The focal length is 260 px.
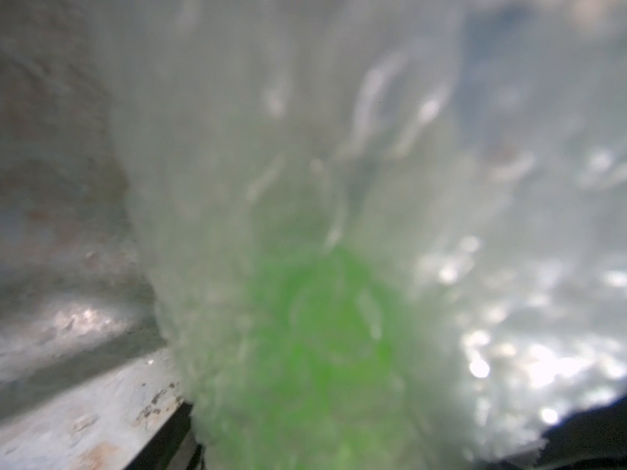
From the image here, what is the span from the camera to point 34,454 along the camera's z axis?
77 mm

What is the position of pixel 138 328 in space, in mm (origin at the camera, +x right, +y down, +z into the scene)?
(-57, 28, 84)

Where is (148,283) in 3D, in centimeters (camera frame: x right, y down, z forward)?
(-5.0, 1.4, 7.9)

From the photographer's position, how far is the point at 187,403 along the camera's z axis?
7.5 centimetres

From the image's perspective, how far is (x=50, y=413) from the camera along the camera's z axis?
0.075 meters

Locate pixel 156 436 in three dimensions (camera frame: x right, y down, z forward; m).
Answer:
(-0.040, 0.048, 0.066)

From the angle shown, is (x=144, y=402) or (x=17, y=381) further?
(x=144, y=402)

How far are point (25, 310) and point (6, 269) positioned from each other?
11 mm

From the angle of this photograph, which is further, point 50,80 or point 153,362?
point 153,362

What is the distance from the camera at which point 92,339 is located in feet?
0.248

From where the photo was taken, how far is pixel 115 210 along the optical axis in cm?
6.7

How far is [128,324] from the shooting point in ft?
0.266

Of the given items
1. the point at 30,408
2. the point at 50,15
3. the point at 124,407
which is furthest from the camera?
the point at 124,407

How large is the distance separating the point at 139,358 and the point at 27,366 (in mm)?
28

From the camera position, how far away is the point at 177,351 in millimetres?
83

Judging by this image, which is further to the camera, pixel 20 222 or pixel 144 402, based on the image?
pixel 144 402

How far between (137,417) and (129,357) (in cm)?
3.0

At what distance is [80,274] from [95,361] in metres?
0.030

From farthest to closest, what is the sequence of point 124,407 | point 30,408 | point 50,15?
point 124,407, point 30,408, point 50,15

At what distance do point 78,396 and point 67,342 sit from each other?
21 mm

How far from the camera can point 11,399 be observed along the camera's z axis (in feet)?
0.221

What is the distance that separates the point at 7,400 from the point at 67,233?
0.046m

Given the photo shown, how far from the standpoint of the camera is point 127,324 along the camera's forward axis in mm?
81
